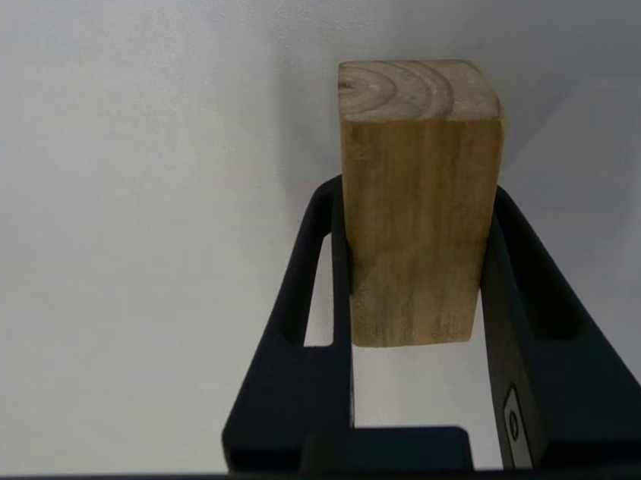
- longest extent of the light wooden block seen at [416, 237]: 0.063 metres
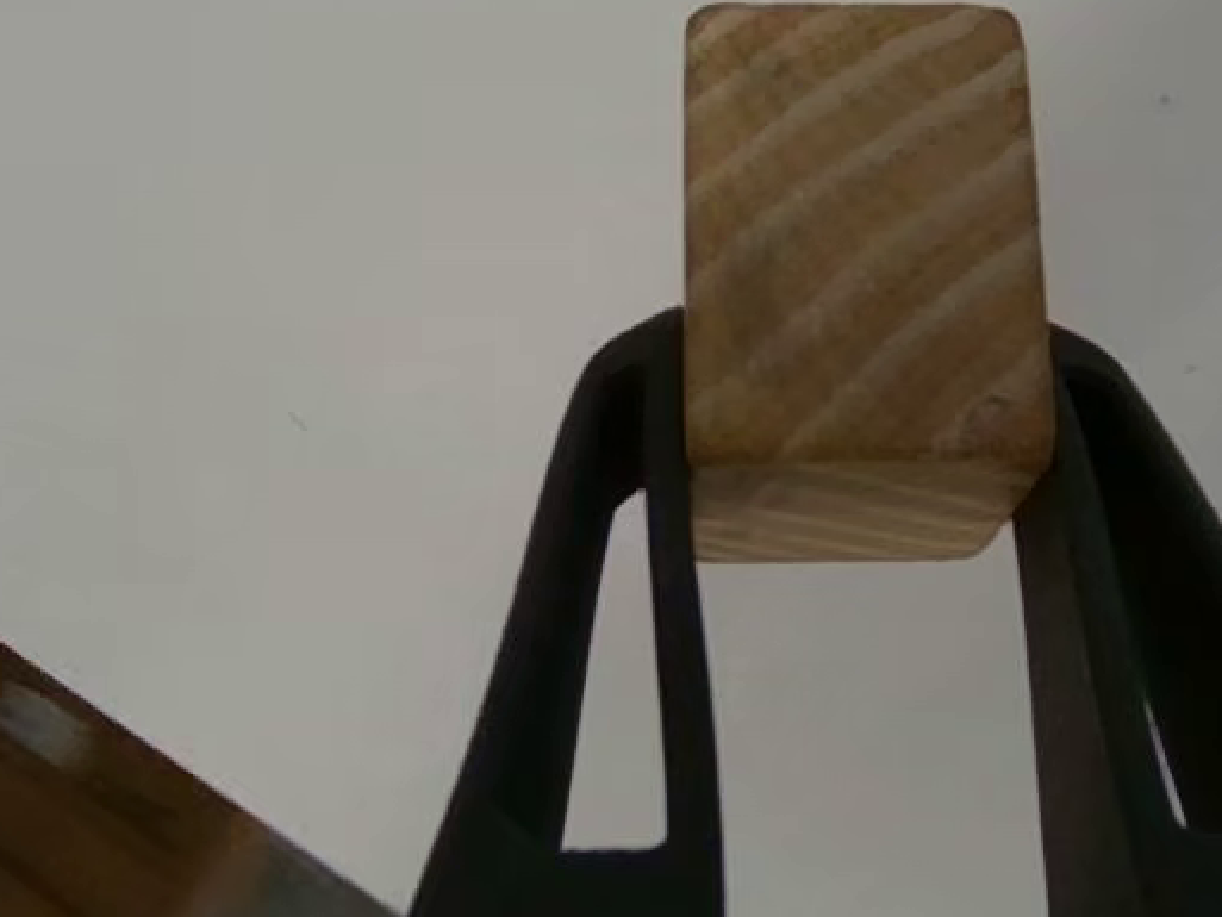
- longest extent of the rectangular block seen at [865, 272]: 0.045 metres
